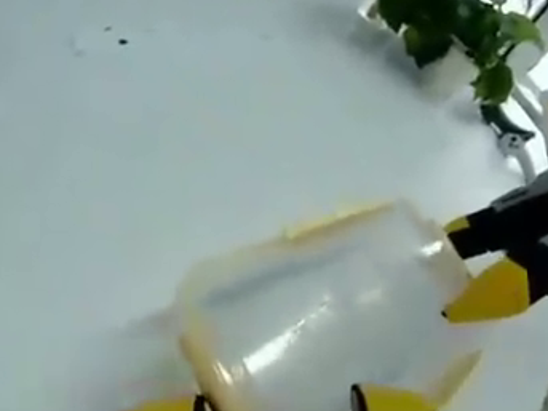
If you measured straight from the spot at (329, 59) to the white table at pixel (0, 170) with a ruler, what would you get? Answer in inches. Roughly 17.6 in.
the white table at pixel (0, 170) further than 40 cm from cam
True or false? False.
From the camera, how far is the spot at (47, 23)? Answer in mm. Roughly 282 mm.
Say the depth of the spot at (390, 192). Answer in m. Roughly 0.341 m.
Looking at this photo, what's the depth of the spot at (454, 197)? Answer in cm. Roughly 40.6 cm.
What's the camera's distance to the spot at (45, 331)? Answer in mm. Roughly 143 mm.
